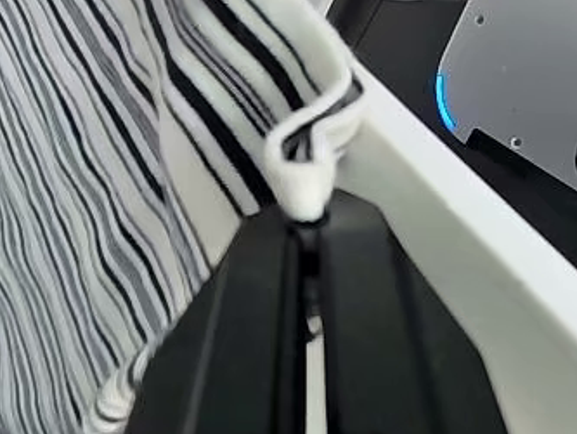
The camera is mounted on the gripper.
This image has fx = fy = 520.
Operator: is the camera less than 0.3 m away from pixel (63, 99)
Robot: yes
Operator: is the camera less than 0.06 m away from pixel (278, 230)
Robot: no
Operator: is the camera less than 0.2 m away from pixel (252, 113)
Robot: yes
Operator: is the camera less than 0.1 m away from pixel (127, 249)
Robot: no
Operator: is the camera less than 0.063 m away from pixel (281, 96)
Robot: no
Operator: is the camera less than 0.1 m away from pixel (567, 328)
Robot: yes
